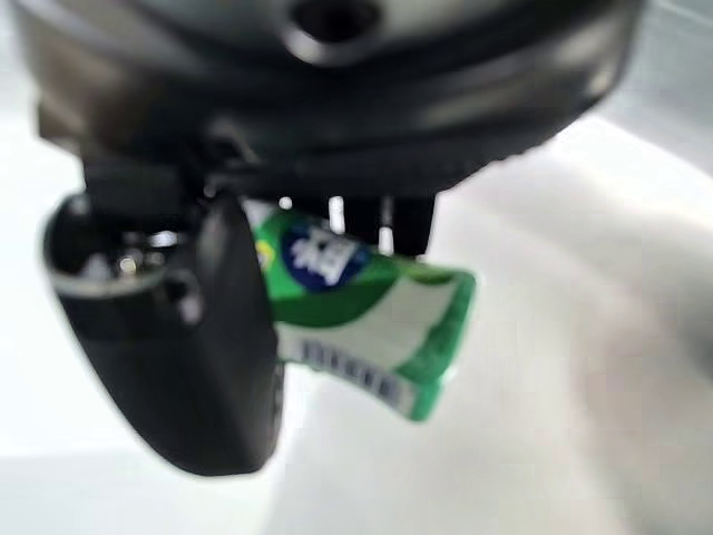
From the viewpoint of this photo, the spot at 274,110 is 50 millimeters away.
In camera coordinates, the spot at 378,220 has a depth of 103 millimeters.
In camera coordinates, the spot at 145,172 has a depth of 58 millimeters.
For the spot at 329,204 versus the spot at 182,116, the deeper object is the spot at 329,204.
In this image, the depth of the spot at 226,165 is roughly 60 millimeters.
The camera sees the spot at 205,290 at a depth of 59 millimeters.
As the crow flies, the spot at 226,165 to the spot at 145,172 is 14 millimeters.
